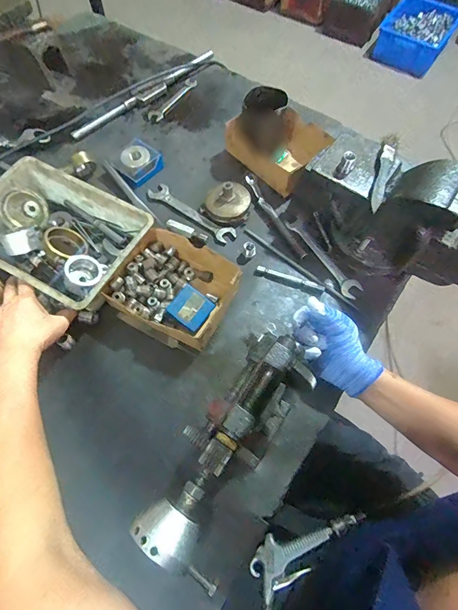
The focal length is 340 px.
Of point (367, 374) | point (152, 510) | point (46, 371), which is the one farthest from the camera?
point (46, 371)

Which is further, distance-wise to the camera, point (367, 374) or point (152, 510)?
point (367, 374)

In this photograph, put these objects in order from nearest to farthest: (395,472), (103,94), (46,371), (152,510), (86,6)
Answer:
(152,510), (46,371), (395,472), (103,94), (86,6)

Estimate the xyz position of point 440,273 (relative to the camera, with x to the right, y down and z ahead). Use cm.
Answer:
(31.8, -4.7, 51.7)

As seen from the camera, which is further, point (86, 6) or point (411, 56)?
point (411, 56)

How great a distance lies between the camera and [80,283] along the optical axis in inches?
18.66

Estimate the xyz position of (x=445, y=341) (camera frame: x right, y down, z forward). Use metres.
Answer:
(0.764, 0.131, 1.217)

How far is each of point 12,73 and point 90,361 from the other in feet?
2.01

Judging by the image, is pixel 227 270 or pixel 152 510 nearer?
pixel 152 510

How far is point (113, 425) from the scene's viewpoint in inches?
17.36

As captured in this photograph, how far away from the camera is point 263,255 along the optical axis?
55.9 centimetres

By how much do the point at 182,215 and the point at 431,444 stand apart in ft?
1.61

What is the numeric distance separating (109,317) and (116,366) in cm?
7.5

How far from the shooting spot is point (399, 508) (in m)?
0.51

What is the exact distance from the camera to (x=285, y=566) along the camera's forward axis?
19.27 inches

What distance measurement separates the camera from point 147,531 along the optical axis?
9.47 inches

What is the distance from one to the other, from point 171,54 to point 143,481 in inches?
33.97

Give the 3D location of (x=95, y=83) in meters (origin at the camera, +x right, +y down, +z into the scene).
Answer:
(-0.286, -0.475, 0.737)

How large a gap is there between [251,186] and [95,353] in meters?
0.38

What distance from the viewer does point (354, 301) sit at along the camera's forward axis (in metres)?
0.53

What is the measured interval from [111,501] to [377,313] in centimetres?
44.1

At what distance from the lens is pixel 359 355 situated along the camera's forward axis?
426mm

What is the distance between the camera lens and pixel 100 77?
74.7cm
